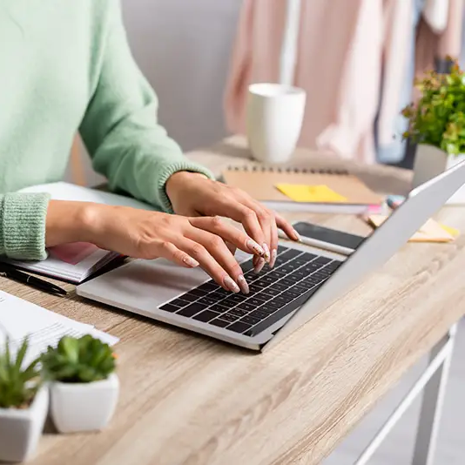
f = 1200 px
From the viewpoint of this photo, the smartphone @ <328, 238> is 1.43 metres away.
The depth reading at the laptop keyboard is 1.23 metres.
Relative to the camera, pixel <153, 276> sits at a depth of 1.27 metres.
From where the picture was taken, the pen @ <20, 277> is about 1.26 metres away.
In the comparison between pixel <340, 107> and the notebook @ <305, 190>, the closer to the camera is the notebook @ <305, 190>.
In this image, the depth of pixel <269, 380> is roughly 1.10 metres.
